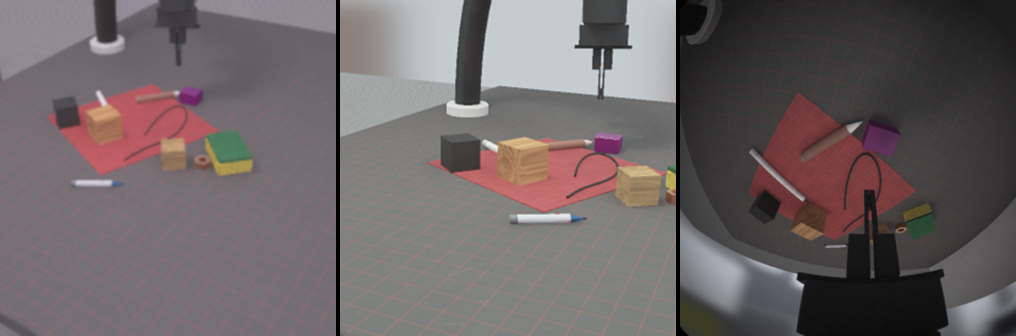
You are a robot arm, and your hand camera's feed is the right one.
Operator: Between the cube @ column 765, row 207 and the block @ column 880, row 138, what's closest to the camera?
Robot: The block
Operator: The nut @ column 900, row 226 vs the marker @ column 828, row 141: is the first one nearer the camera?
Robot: Nope
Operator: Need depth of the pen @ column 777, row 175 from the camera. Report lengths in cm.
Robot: 23.7cm
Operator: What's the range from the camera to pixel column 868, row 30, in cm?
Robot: 11.8cm
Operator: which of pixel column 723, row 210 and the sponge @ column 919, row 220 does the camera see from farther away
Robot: Pixel column 723, row 210
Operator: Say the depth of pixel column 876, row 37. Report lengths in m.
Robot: 0.123m
